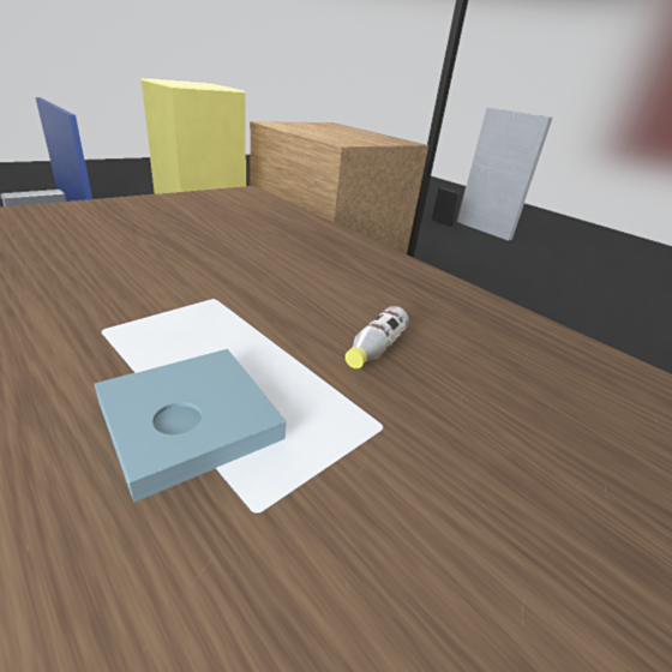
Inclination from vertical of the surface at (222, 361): 90 deg
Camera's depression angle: 32 deg
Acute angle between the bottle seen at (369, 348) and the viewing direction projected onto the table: 27 deg
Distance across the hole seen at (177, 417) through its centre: 0.055 metres
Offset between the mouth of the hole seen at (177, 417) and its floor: 0.006 metres
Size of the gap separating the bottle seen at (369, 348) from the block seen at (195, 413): 0.153 metres
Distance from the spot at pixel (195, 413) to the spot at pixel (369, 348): 0.274 metres
